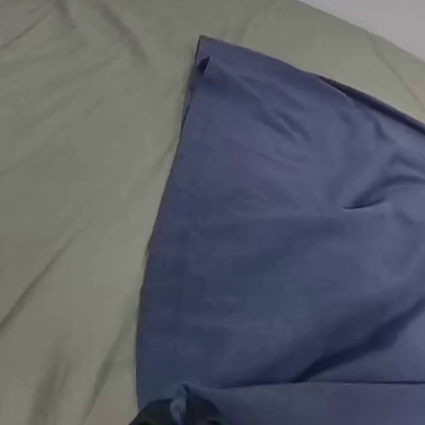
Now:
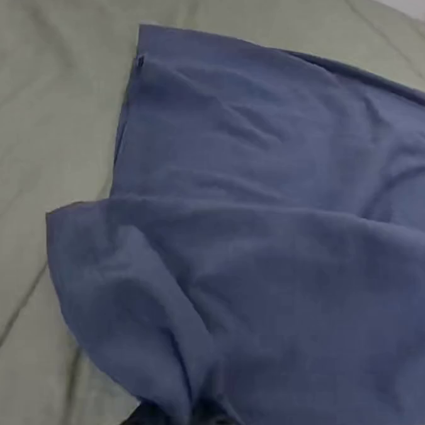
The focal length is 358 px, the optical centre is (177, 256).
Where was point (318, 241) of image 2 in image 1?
[327, 207]
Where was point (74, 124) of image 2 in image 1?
[147, 100]
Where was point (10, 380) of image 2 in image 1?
[92, 254]
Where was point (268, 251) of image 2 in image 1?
[289, 206]
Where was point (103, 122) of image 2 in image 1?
[169, 102]
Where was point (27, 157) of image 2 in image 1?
[110, 115]
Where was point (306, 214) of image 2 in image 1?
[319, 188]
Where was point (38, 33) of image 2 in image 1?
[112, 28]
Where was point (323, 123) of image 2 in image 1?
[339, 134]
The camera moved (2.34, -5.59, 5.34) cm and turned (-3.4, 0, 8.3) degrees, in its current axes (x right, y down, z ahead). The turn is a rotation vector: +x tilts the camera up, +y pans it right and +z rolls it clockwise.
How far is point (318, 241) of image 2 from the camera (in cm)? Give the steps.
Same point in image 1: (327, 207)
Lens distortion: too large to triangulate
Depth ≈ 18.3 cm
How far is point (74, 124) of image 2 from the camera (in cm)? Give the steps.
Same point in image 1: (147, 100)
Lens distortion: too large to triangulate
Depth ≈ 22.3 cm
